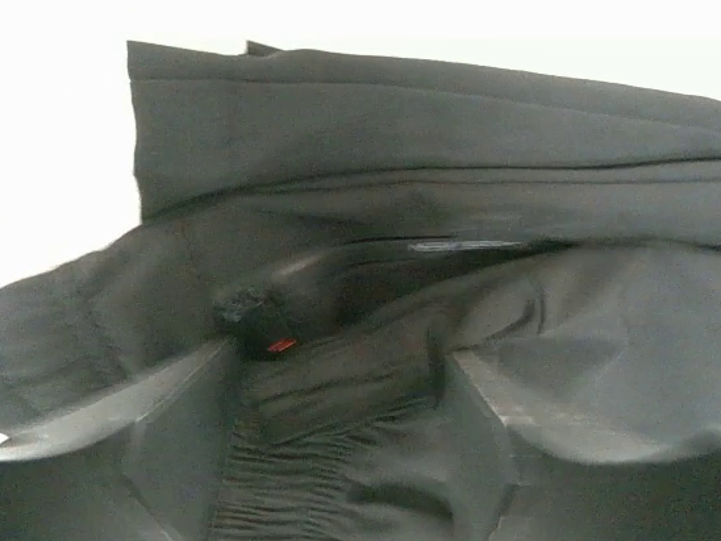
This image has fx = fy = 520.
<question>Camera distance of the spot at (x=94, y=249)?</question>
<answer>Estimated at 13.8 cm.</answer>
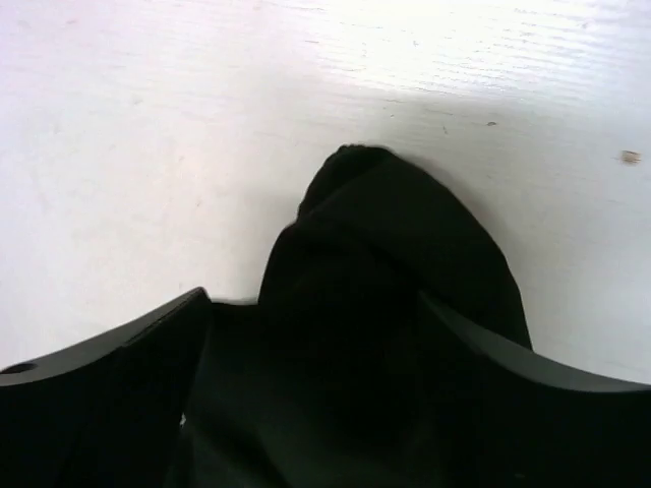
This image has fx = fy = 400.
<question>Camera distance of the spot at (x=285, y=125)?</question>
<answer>Estimated at 19.1 cm.</answer>
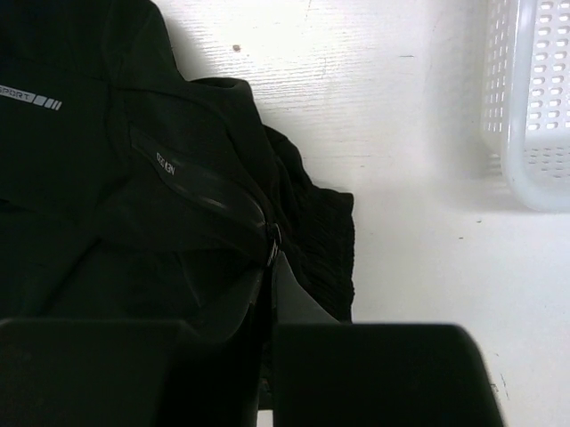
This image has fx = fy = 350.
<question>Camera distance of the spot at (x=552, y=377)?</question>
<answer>Estimated at 37.2 cm.</answer>
